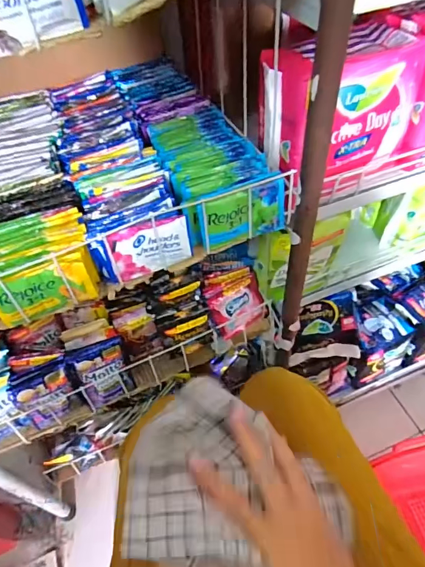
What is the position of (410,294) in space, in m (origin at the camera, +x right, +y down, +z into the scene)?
(0.388, 0.022, 0.796)

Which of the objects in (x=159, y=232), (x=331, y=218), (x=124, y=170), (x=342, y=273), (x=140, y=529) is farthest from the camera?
(x=342, y=273)

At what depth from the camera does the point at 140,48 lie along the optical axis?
2.538 feet

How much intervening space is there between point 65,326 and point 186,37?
0.58 metres

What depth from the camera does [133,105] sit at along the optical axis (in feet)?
1.84

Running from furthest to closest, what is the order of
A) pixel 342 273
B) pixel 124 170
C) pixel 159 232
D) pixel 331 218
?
pixel 342 273, pixel 331 218, pixel 124 170, pixel 159 232

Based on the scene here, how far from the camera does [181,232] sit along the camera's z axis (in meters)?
0.42

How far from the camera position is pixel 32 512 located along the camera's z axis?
760 mm

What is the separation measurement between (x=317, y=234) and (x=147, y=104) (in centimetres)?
30.1

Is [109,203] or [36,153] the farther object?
[36,153]

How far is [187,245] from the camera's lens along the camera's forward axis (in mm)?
435

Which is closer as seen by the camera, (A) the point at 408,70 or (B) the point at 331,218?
(A) the point at 408,70

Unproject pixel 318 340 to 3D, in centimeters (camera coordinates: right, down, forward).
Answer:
(18.3, 9.8, 70.2)

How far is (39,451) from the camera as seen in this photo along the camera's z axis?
83.9cm

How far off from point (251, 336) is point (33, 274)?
0.40 meters

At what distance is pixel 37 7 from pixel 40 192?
229mm

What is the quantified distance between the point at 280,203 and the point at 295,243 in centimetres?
6.3

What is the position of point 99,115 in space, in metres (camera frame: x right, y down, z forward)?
(-0.153, -0.229, 0.552)

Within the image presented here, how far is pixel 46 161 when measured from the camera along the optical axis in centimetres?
49.8

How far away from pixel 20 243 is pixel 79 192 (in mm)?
90

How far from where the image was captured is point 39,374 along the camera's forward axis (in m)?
0.54

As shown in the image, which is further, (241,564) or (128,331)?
(128,331)

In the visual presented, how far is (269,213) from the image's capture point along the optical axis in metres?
0.44
